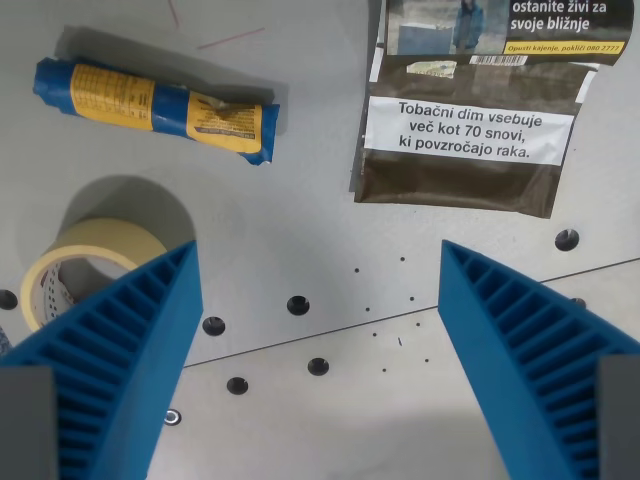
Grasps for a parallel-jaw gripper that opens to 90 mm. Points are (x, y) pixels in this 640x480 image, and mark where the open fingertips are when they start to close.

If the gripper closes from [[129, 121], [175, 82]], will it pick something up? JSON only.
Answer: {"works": false, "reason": "too_narrow"}

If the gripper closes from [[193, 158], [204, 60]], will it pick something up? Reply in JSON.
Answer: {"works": true}

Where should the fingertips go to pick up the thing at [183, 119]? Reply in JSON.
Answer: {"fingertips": [[160, 142], [169, 62]]}

